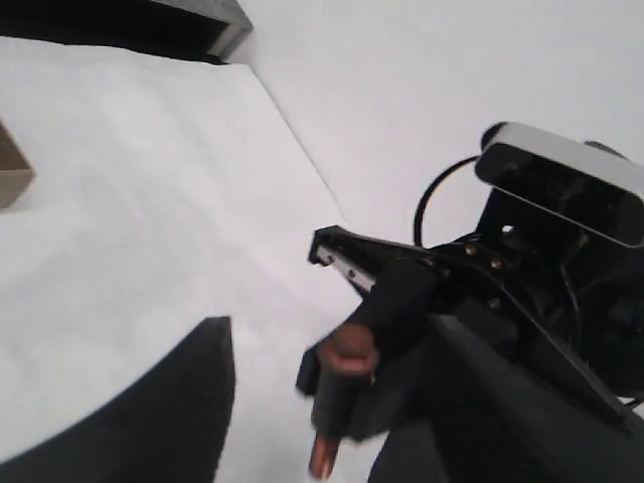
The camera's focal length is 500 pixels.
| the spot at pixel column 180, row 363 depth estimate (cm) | 9.1 |
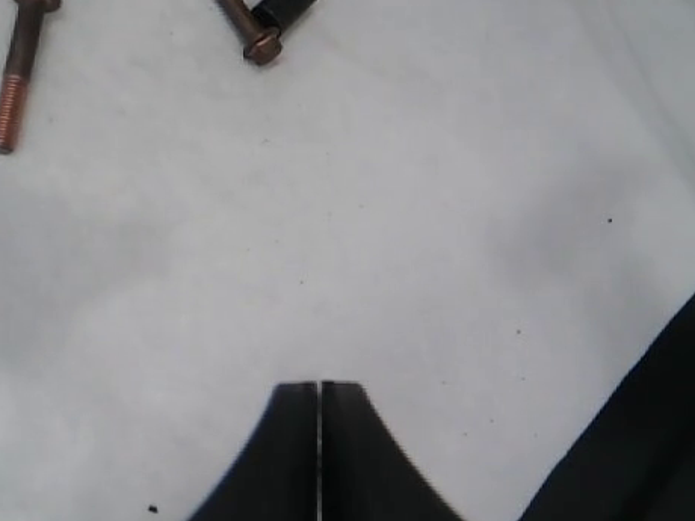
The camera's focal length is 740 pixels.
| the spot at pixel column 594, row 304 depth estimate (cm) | 42.4 |
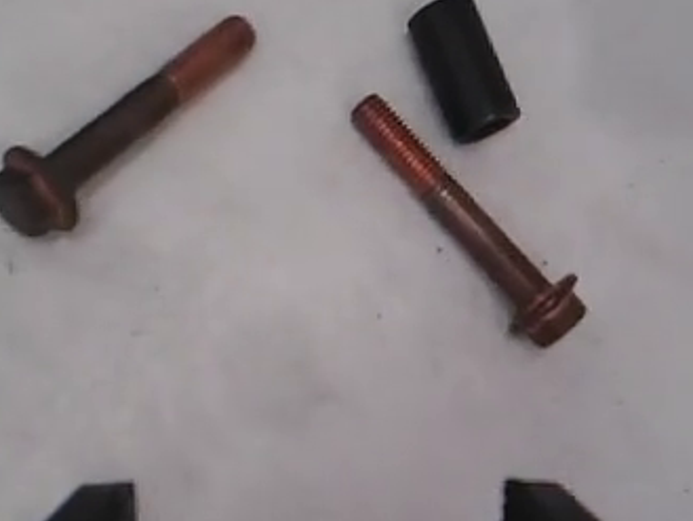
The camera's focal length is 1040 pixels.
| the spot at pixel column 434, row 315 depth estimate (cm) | 24.7 |
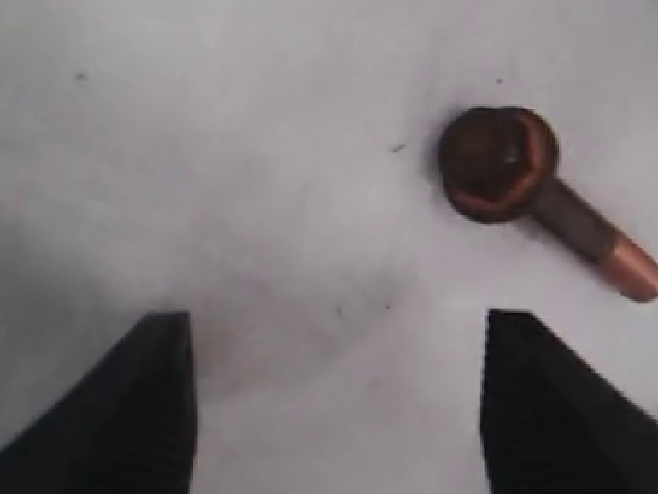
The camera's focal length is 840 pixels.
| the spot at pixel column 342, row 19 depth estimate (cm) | 13.5 |
